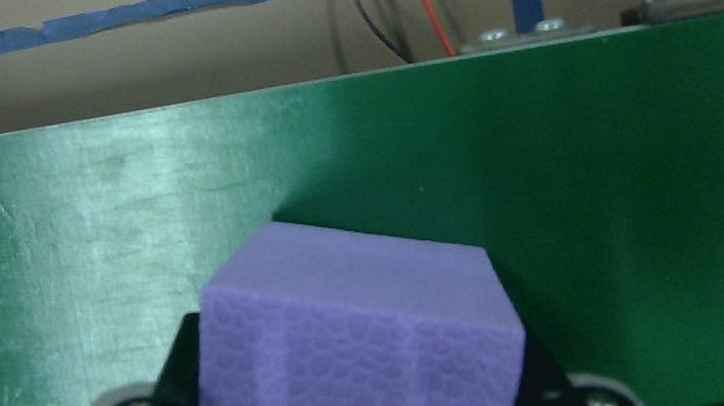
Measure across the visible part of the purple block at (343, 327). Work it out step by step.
True size ≈ 6.3 cm
Endpoints: (199, 327), (524, 327)
Apparent size = 524 - 199 = 325 px
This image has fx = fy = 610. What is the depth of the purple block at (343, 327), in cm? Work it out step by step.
Depth = focal length · true size / apparent size = 610 · 6.3 / 325 = 11.8 cm
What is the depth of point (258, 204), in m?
0.171
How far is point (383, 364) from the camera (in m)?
0.119
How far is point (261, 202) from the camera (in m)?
0.171
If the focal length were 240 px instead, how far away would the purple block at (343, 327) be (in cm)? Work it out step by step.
Depth = focal length · true size / apparent size = 240 · 6.3 / 325 = 4.7 cm
